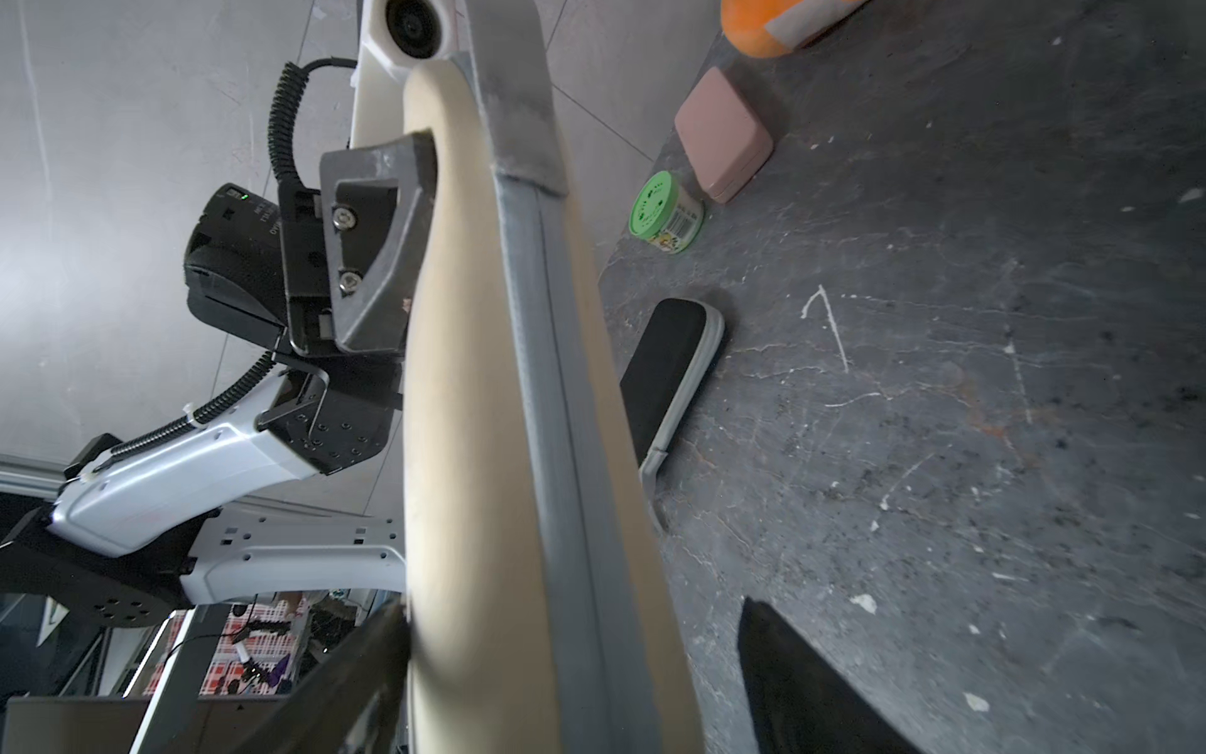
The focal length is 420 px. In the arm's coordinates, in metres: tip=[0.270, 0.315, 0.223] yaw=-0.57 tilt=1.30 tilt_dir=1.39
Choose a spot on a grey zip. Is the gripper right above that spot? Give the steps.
Grey zip: at (540, 391)
Where the gripper would land: (953, 672)
Offset right in the image ≈ 0.028 m, after correcting for the viewing angle (in raw pixels, the point is left of the landing spot)
Offset up in the image ≈ 0.030 m
Image right, in the arm's axes = (cos(yaw), sin(yaw)) = (cos(-0.57), sin(-0.57)) = (0.842, -0.540)
Image up, in the arm's axes = (-sin(yaw), cos(yaw)) = (0.540, 0.842)
Move = offset right · image right + offset up · image up = 0.028 · (0.842, -0.540) + 0.030 · (0.540, 0.842) = (0.040, 0.010) m
Target = tip + move = (0.270, 0.315) + (0.040, 0.010) = (0.310, 0.325) m
Length of the move = √(0.040² + 0.010²) = 0.041 m
Lined up (within 0.02 m)? 0.041 ≥ 0.02, so no
